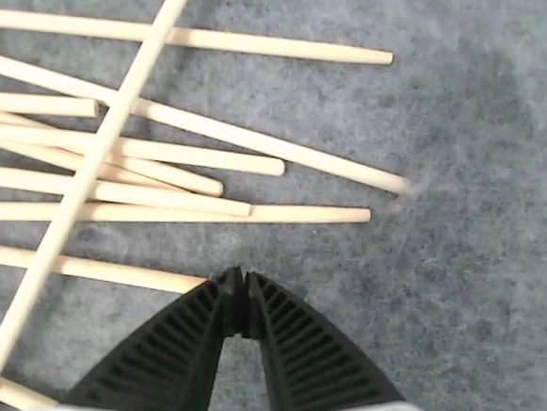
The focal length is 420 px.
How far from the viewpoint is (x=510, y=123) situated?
0.150 metres

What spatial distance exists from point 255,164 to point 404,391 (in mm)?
87

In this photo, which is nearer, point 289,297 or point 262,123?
point 289,297

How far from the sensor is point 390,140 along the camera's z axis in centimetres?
14.7

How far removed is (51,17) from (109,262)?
0.083 meters

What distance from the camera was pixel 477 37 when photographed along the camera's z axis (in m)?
0.154

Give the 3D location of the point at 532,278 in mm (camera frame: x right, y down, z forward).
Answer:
(86, 24, 142)

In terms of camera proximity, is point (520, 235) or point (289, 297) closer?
point (289, 297)

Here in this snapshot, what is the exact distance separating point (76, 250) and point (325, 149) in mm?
87

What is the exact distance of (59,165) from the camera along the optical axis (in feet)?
0.446

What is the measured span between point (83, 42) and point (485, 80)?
0.459ft

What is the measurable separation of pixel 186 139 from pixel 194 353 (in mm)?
74

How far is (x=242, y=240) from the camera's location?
13.8 centimetres

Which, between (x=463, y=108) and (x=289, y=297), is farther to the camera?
(x=463, y=108)

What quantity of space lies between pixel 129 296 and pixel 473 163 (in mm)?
123

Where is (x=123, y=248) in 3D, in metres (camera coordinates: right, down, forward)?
(-0.048, 0.014, 0.136)

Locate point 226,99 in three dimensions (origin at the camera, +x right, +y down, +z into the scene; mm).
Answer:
(-16, -36, 146)

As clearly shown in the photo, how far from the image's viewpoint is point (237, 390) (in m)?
0.131

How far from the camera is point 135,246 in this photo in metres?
0.136

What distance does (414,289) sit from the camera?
0.456 ft

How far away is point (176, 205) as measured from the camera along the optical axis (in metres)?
0.133
